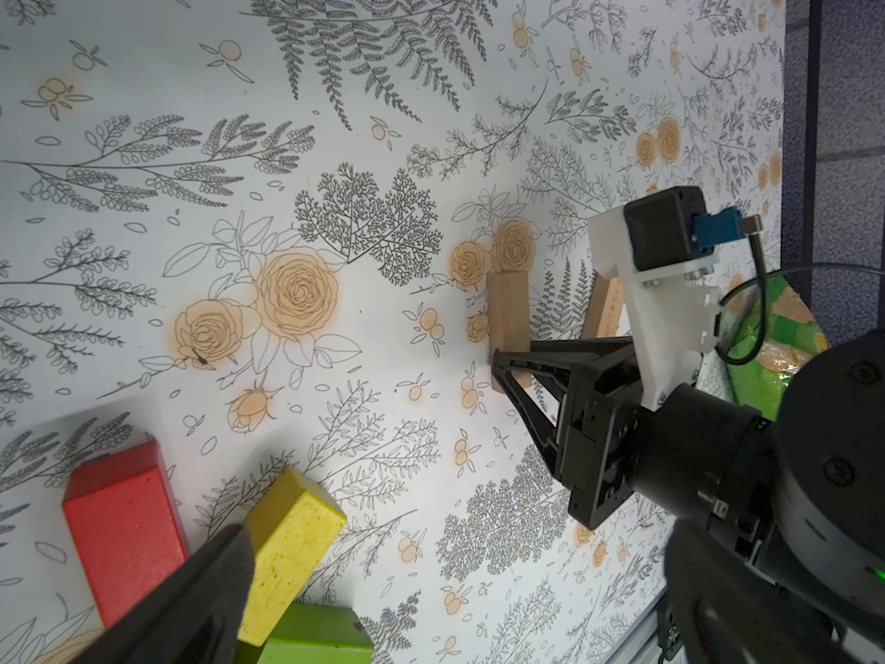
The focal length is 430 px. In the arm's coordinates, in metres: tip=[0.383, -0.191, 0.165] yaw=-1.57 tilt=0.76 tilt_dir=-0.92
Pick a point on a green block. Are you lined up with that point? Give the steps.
Green block: at (317, 646)
Where the gripper would land if lowered straight down: (277, 401)
Error right in the image ≈ 0.010 m
Error up in the image ≈ -0.107 m
Image right, in the arm's axes = (cos(yaw), sin(yaw)) = (cos(-1.57), sin(-1.57)) = (0.001, -1.000)
Image up, in the arm's axes = (-sin(yaw), cos(yaw)) = (1.000, 0.001)
Move = error right × image right + error up × image up = 0.010 × (0.001, -1.000) + (-0.107) × (1.000, 0.001) = (-0.107, -0.010) m
Target = tip + move = (0.383, -0.191) + (-0.107, -0.010) = (0.276, -0.201) m
Distance to move = √((-0.107)² + (-0.010)²) = 0.107 m
Lined up (within 0.02 m)? 0.107 ≥ 0.02, so no
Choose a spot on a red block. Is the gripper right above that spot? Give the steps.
Red block: at (120, 515)
Where the gripper would land if lowered straight down: (277, 401)
Error right in the image ≈ -0.062 m
Error up in the image ≈ -0.024 m
Image right, in the arm's axes = (cos(yaw), sin(yaw)) = (cos(-1.57), sin(-1.57)) = (0.001, -1.000)
Image up, in the arm's axes = (-sin(yaw), cos(yaw)) = (1.000, 0.001)
Move = error right × image right + error up × image up = -0.062 × (0.001, -1.000) + (-0.024) × (1.000, 0.001) = (-0.024, 0.062) m
Target = tip + move = (0.383, -0.191) + (-0.024, 0.062) = (0.359, -0.129) m
Distance to move = √((-0.024)² + 0.062²) = 0.066 m
Lined up (within 0.02 m)? 0.066 ≥ 0.02, so no
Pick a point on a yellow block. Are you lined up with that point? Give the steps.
Yellow block: at (296, 520)
Where the gripper would land if lowered straight down: (277, 401)
Error right in the image ≈ 0.000 m
Error up in the image ≈ -0.045 m
Image right, in the arm's axes = (cos(yaw), sin(yaw)) = (cos(-1.57), sin(-1.57)) = (0.001, -1.000)
Image up, in the arm's axes = (-sin(yaw), cos(yaw)) = (1.000, 0.001)
Move = error right × image right + error up × image up = 0.000 × (0.001, -1.000) + (-0.045) × (1.000, 0.001) = (-0.045, 0.000) m
Target = tip + move = (0.383, -0.191) + (-0.045, 0.000) = (0.338, -0.191) m
Distance to move = √((-0.045)² + 0.000²) = 0.045 m
Lined up (within 0.02 m)? 0.045 ≥ 0.02, so no
